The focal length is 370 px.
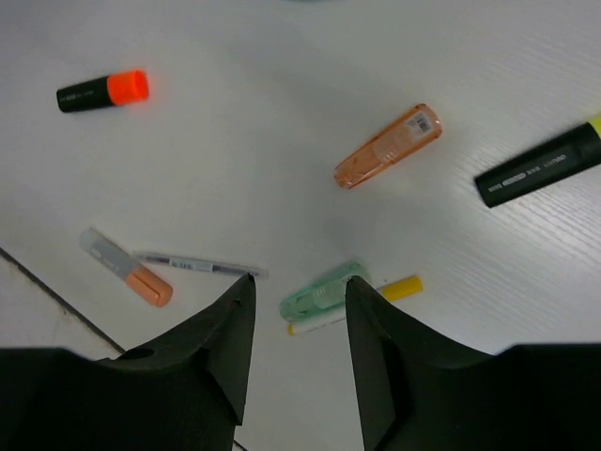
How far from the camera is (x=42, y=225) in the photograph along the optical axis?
0.416m

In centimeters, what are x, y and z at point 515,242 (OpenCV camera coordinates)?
(14.8, 0.9, 26.1)

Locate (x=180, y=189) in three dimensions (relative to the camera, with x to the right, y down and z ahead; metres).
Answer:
(-0.119, -0.038, 0.346)

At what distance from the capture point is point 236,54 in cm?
30.4

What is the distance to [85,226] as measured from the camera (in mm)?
395

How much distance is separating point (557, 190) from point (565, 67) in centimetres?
7.8

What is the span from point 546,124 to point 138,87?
32.6cm

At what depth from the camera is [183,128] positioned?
1.092 ft

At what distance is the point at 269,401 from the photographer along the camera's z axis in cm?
35.6

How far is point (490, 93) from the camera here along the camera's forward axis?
249 millimetres

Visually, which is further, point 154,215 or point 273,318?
point 154,215

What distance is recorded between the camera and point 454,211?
0.887ft

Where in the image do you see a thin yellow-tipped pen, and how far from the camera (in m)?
(399, 287), 0.290 m

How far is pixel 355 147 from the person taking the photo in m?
0.286

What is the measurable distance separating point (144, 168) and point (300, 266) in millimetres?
180

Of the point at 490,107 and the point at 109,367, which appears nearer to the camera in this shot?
the point at 109,367

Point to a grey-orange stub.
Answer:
(125, 268)

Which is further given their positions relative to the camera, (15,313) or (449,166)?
(15,313)

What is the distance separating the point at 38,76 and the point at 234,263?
28.7 centimetres
